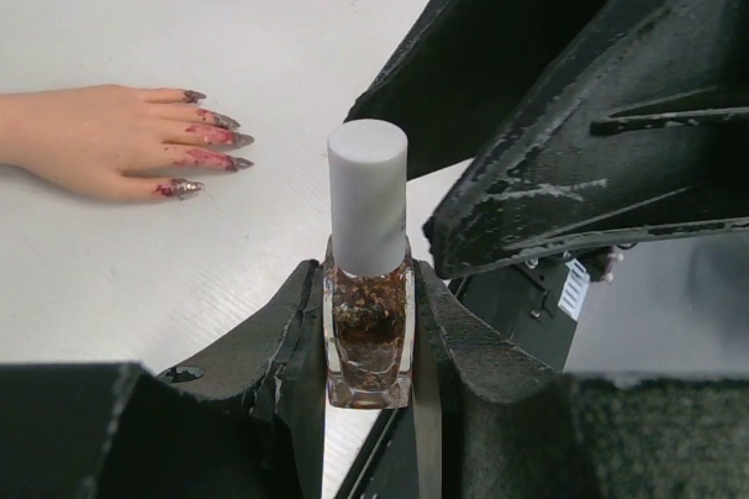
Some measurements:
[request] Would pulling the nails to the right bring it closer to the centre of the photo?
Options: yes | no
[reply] yes
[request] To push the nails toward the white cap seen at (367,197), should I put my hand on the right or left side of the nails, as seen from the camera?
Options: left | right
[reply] left
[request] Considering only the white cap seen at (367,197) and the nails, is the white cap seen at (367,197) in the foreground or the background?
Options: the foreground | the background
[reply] the foreground
